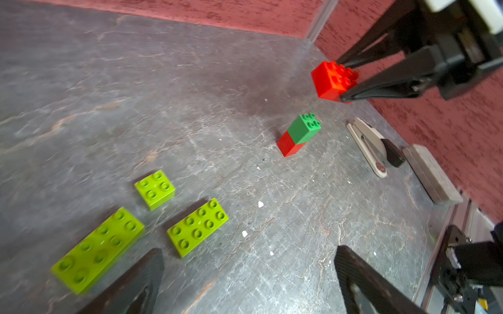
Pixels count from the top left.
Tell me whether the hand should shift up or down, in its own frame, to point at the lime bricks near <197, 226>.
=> The gripper should go down.
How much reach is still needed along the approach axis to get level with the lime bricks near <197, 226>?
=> 8.4 cm from the fingertips.
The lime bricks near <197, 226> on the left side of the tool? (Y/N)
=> Y
